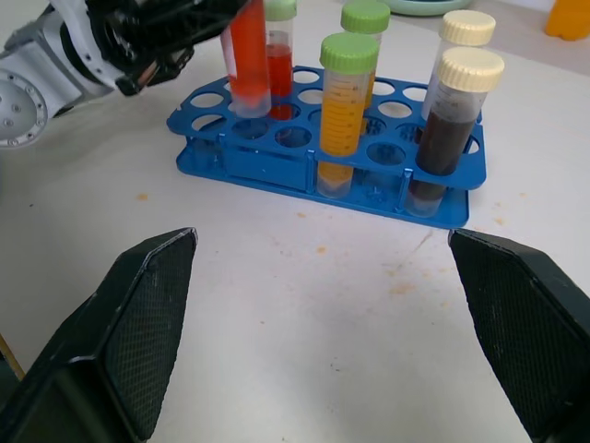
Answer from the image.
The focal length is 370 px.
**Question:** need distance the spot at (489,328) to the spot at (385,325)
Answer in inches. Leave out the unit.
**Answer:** 5.8

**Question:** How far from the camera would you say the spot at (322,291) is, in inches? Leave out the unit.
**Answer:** 9.4

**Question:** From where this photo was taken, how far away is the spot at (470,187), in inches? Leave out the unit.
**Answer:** 9.6

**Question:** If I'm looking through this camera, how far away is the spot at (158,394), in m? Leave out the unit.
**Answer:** 0.072

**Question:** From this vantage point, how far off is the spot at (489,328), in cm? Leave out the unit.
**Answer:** 8.1

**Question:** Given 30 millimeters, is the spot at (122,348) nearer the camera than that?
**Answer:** no

